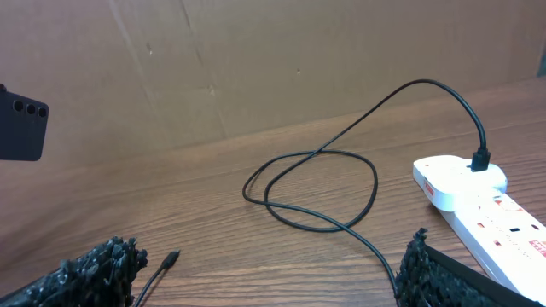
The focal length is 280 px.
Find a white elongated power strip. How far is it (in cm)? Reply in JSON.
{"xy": [501, 234], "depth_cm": 24.8}
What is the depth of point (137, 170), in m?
0.616
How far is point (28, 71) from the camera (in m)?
0.608
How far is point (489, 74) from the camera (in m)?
0.563
